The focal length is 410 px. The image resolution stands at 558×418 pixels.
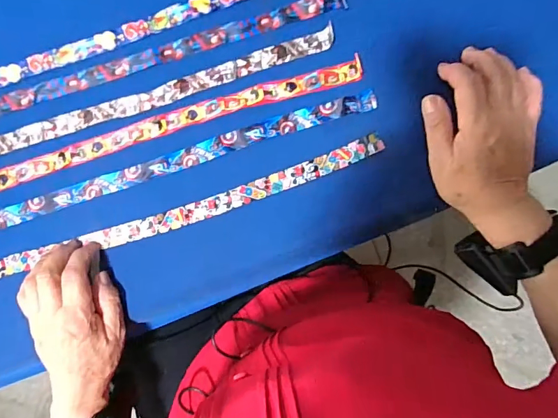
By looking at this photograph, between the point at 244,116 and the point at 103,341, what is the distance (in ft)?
0.879

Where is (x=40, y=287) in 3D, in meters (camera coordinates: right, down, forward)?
(-0.225, 0.074, 0.366)

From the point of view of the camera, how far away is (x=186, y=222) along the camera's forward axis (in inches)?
16.66

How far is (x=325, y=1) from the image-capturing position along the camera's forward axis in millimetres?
451

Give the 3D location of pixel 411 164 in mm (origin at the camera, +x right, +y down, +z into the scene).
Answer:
(134, -44, 439)

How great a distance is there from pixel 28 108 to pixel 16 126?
24 mm

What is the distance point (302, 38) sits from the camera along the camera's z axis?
451mm

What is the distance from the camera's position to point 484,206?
402mm

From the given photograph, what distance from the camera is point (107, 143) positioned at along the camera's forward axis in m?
0.430

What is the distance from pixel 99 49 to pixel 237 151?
7.30 inches

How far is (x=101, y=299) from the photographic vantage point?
1.282 ft

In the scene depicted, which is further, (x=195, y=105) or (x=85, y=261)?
(x=195, y=105)

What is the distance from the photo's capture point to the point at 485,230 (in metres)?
0.413

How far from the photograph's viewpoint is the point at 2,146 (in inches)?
16.60

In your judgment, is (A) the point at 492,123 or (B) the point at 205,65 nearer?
(A) the point at 492,123

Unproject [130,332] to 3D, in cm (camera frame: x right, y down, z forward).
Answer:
(-17.6, 14.6, 46.7)

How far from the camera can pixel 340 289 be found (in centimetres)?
48.5

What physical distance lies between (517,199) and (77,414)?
46.3 cm

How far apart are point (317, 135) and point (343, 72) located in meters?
0.073

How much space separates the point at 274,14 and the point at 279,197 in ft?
0.636

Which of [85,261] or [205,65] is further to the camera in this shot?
[205,65]
